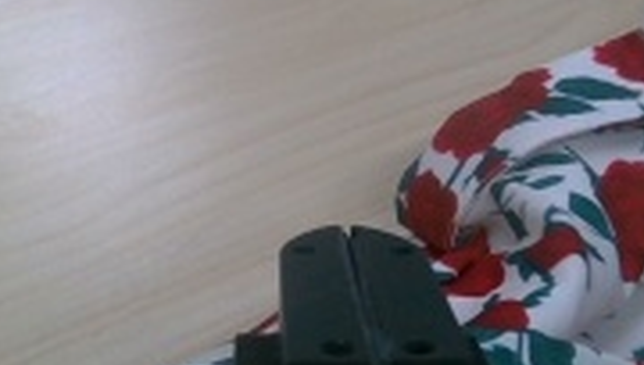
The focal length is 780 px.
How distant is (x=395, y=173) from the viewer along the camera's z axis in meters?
0.281

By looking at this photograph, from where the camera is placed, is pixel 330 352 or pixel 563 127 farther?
pixel 563 127

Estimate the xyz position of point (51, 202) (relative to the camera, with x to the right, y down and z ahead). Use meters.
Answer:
(-0.088, 0.007, 0.249)

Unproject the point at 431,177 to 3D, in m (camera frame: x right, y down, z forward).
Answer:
(0.032, -0.001, 0.232)

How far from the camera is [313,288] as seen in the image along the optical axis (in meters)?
0.092

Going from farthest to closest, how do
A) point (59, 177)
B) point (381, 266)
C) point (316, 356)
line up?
1. point (59, 177)
2. point (381, 266)
3. point (316, 356)

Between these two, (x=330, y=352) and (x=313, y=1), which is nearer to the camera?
(x=330, y=352)

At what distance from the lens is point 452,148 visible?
22.9 centimetres

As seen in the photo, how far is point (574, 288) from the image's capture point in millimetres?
195

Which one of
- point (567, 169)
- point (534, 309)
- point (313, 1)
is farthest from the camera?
point (313, 1)

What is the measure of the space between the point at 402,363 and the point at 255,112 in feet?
0.745

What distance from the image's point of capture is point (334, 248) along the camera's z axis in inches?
4.19

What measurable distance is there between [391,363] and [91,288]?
167 millimetres

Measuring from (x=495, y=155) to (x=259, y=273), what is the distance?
3.09 inches

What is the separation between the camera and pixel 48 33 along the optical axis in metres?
0.318

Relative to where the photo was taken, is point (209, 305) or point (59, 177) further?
point (59, 177)

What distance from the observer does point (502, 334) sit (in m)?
0.180

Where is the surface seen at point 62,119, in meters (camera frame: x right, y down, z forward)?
(-0.095, -0.023, 0.279)

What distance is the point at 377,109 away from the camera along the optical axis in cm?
30.8

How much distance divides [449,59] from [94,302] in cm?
19.0

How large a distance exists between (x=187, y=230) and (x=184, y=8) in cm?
13.4

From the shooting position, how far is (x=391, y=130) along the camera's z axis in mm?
299

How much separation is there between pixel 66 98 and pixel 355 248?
211 mm
